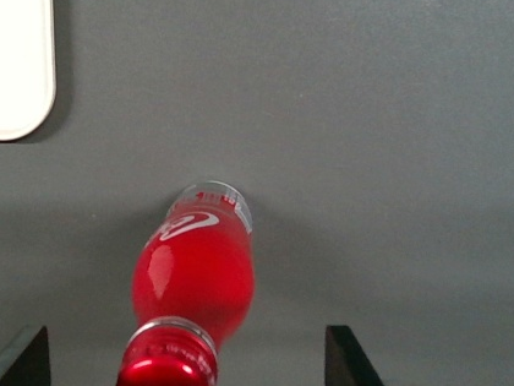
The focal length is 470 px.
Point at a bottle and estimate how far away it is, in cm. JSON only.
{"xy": [193, 280], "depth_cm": 17.1}
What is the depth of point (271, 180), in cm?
29.7
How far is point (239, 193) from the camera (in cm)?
30.0
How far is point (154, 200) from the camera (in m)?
0.302
